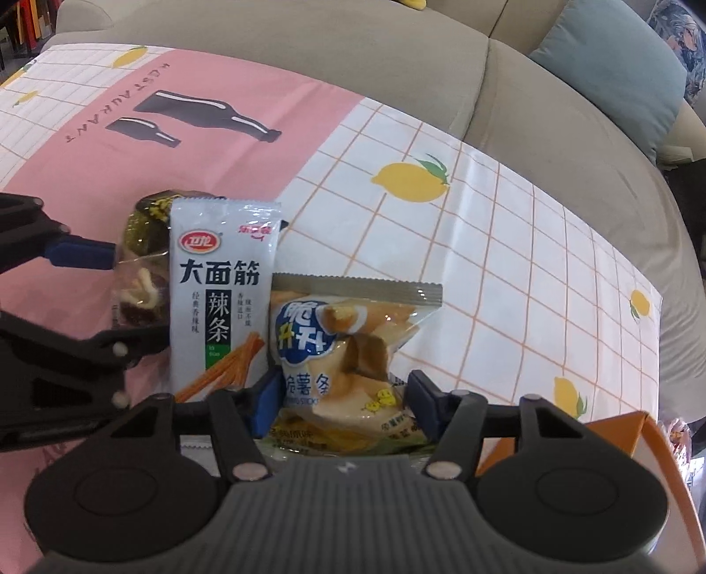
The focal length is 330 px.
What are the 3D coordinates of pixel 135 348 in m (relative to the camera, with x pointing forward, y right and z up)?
(0.134, -0.103, -0.024)

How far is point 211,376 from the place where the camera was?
0.14 m

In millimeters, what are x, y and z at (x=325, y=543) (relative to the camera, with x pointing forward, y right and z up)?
(39, -3, -36)

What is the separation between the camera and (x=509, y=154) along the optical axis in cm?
35.6

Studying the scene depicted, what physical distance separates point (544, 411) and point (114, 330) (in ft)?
0.55

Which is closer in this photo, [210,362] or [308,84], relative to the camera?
[210,362]

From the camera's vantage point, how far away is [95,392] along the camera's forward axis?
0.09 meters

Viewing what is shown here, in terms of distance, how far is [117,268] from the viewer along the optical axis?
15.8cm

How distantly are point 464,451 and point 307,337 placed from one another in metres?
0.08

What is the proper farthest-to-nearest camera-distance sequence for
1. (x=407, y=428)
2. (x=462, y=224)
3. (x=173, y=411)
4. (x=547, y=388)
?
(x=462, y=224), (x=547, y=388), (x=407, y=428), (x=173, y=411)

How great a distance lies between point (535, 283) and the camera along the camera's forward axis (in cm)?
26.2

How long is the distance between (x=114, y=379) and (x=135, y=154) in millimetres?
223

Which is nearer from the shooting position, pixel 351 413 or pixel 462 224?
pixel 351 413

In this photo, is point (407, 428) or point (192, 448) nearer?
point (407, 428)

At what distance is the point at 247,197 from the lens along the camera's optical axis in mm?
232

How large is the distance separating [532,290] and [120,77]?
1.738 ft

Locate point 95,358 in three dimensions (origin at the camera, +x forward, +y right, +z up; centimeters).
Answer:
(9.8, -9.8, -2.3)

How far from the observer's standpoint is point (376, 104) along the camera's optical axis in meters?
0.32

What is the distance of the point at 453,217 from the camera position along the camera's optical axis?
0.883ft

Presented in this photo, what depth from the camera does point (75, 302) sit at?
0.17 meters

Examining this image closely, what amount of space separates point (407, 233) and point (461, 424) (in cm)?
19.4

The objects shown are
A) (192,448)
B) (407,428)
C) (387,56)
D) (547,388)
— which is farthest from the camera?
(387,56)

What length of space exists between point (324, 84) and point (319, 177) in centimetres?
15.7
